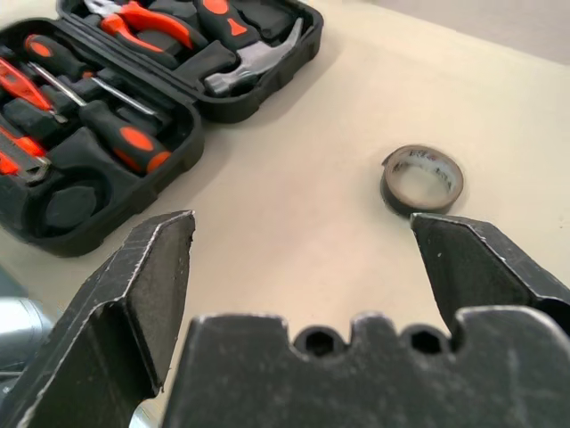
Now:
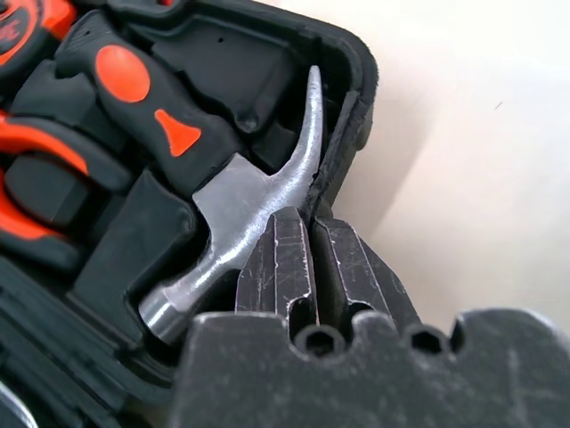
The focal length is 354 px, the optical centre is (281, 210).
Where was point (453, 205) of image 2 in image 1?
[345, 95]
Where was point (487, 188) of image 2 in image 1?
[361, 90]
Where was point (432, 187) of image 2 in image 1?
[336, 88]
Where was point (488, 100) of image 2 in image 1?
[368, 57]
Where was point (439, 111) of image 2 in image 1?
[345, 59]
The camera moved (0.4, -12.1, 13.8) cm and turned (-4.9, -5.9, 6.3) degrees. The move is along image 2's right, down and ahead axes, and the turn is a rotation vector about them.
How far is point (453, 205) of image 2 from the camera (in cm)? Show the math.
Same point in image 1: (345, 95)
Lens distortion: small
Without the rotation = (345, 95) rotated by (4.9, 5.9, -6.3) degrees = (371, 49)
Shift in y = 49 - 205 = -156 px
Pixels from centre = 49 - 210 = -161 px
Depth = (focal length · move down - pixels from centre · move ahead) / shift = (354 · (-12.1) - (-161) · 13.8) / (-156) = (-4283.4 - (-2221.8)) / (-156) = -2061.6 / (-156) = 13.2 cm
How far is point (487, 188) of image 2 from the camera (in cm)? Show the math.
Same point in image 1: (361, 90)
Lens distortion: small
Without the rotation = (361, 90) rotated by (4.9, 5.9, -6.3) degrees = (387, 40)
Shift in y = 40 - 188 = -148 px
Pixels from centre = 40 - 210 = -170 px
Depth = (focal length · move down - pixels from centre · move ahead) / shift = (354 · (-12.1) - (-170) · 13.8) / (-148) = (-4283.4 - (-2346)) / (-148) = -1937.4 / (-148) = 13.1 cm
